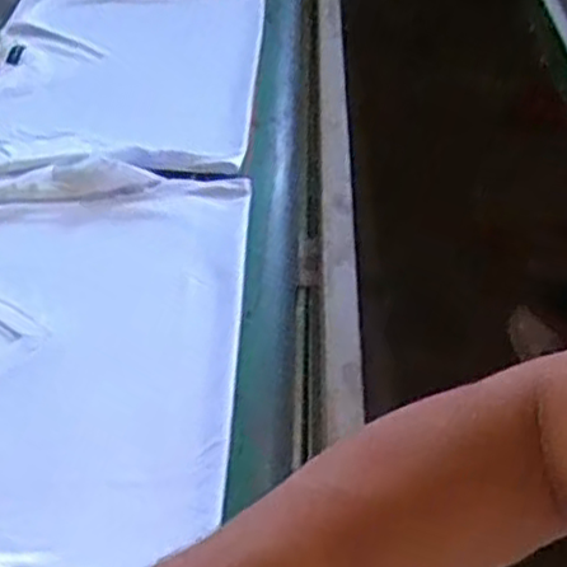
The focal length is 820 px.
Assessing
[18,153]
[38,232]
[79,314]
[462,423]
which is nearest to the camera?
[462,423]

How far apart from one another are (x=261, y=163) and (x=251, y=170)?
0.022 metres

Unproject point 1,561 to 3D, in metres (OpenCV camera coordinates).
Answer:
(-0.200, 0.198, 0.603)

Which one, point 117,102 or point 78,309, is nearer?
point 78,309

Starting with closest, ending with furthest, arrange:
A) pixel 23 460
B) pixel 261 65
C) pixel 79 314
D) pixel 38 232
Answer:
pixel 23 460 < pixel 79 314 < pixel 38 232 < pixel 261 65

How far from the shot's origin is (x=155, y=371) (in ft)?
2.442

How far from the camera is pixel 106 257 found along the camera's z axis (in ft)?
2.747

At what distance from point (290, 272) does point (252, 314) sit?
78mm

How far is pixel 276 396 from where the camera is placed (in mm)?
769

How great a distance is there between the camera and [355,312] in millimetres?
832

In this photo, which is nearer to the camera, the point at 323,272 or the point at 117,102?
the point at 323,272

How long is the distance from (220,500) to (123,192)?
1.283 feet

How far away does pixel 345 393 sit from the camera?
29.29 inches

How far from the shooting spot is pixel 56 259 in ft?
2.734

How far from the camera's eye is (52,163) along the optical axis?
93.5cm

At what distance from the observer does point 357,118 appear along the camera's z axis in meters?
2.634

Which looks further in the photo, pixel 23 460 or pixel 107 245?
pixel 107 245

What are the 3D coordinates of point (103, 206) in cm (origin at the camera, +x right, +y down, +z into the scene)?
(-19.0, -8.1, 89.2)

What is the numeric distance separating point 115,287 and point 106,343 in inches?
2.70

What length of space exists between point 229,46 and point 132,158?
0.345 metres

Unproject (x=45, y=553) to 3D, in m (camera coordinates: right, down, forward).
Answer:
(-0.172, 0.196, 0.611)

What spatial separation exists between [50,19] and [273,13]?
32.6cm

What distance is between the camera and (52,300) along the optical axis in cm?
79.3
